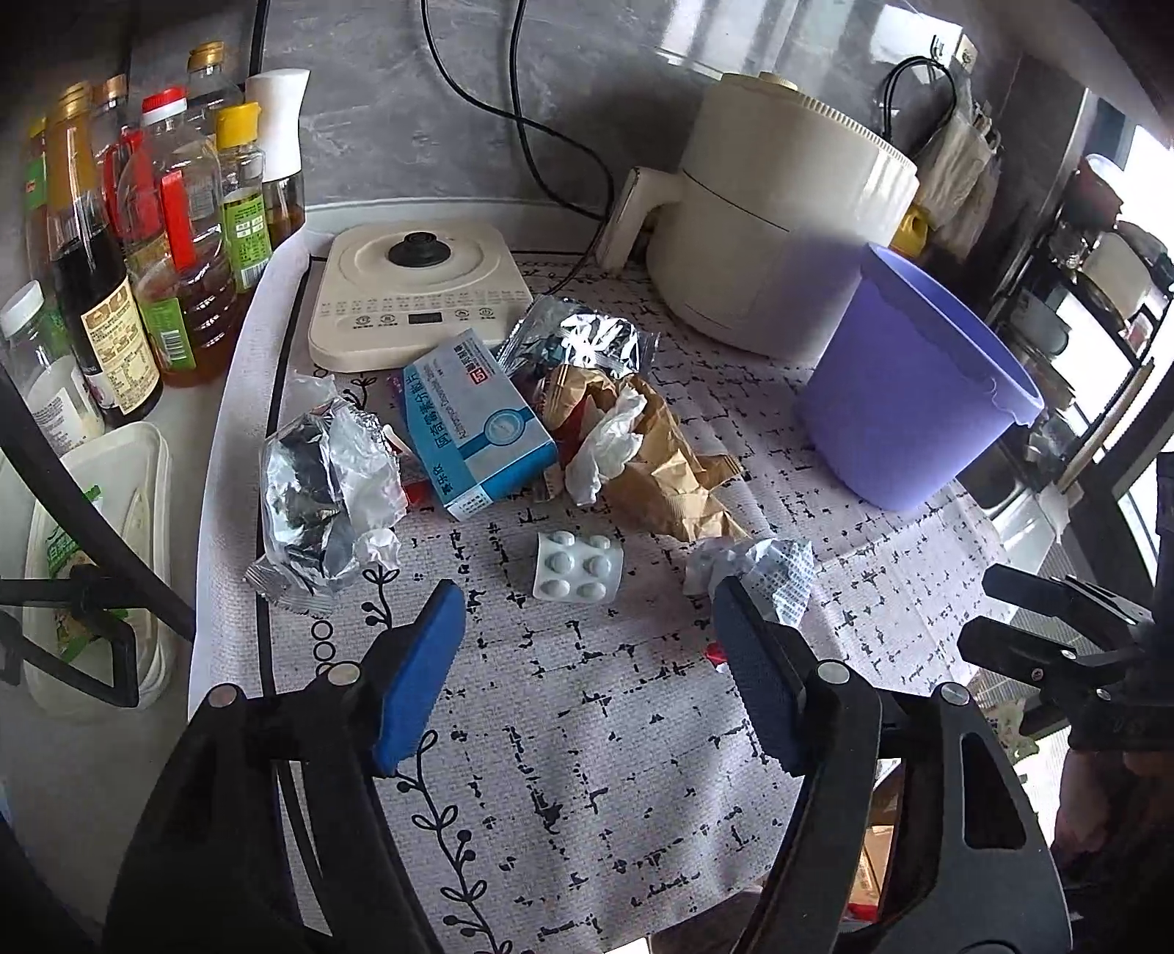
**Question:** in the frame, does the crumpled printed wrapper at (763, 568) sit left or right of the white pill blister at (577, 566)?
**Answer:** right

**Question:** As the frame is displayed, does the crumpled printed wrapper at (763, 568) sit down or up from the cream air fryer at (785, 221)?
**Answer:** down

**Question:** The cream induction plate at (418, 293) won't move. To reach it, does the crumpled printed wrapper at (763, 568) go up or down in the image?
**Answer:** up

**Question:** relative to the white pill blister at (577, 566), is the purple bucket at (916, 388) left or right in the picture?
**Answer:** right

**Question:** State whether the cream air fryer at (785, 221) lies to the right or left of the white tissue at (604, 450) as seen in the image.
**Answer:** right

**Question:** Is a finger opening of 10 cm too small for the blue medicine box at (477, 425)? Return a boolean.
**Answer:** false

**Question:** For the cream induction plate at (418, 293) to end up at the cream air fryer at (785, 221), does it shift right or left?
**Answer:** right

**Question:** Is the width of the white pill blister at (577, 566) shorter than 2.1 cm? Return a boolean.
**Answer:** false

